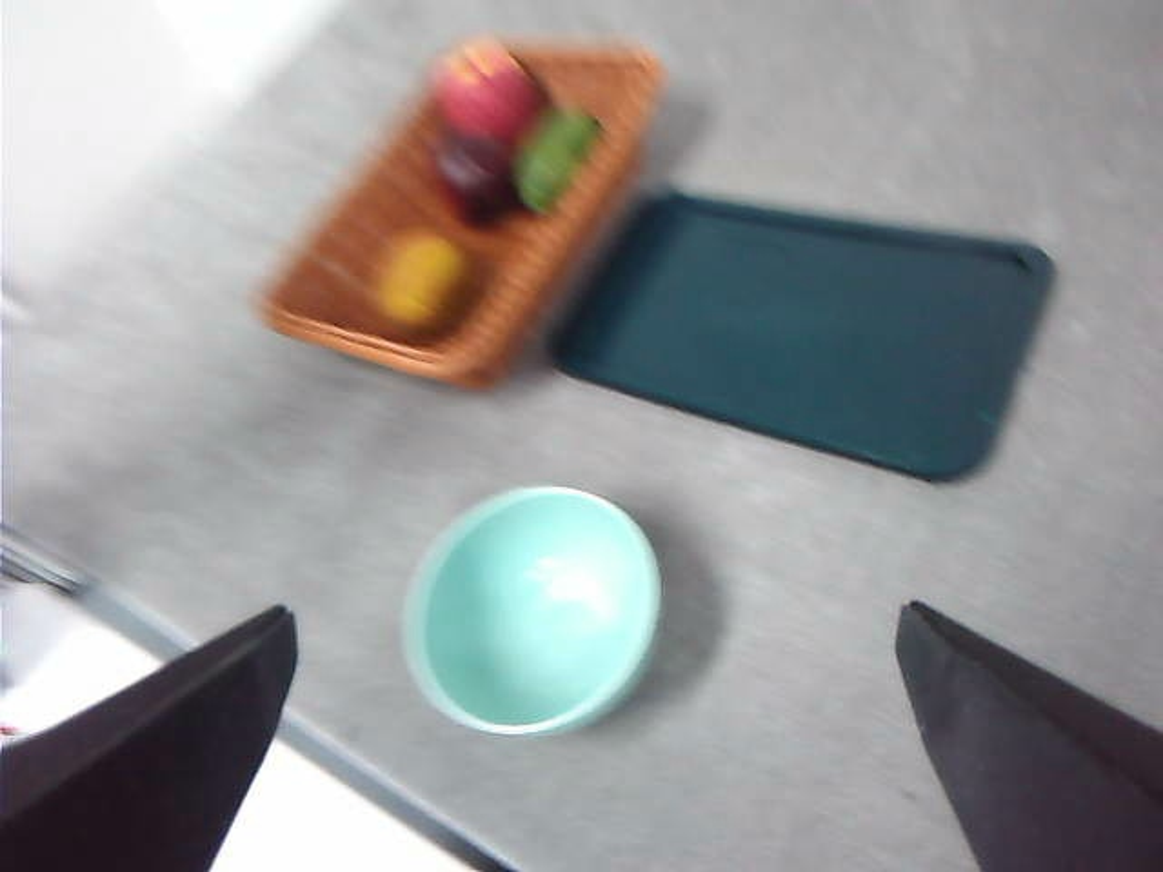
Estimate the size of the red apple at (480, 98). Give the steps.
Physical size ≈ 6.7 cm
Edge pixels: (451, 128), (517, 62)
Size in the image = √((517 - 451)² + (128 - 62)²) = 93 px
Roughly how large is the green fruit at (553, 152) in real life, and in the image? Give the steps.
Physical size ≈ 7.3 cm
Edge pixels: (523, 201), (580, 111)
Size in the image = √((580 - 523)² + (201 - 111)²) = 107 px
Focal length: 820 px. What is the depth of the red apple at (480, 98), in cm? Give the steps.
Distance from the camera = focal length · physical size / size in the image = 820 · 6.7 / 93 = 59.1 cm
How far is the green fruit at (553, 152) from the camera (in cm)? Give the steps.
Distance from the camera = focal length · physical size / size in the image = 820 · 7.3 / 107 = 55.9 cm
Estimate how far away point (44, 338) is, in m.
0.714
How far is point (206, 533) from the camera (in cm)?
53.6
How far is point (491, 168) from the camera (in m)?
0.564
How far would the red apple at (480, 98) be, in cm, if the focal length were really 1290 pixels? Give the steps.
Distance from the camera = focal length · physical size / size in the image = 1290 · 6.7 / 93 = 92.9 cm
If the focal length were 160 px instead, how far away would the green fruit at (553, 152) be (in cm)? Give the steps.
Distance from the camera = focal length · physical size / size in the image = 160 · 7.3 / 107 = 10.9 cm
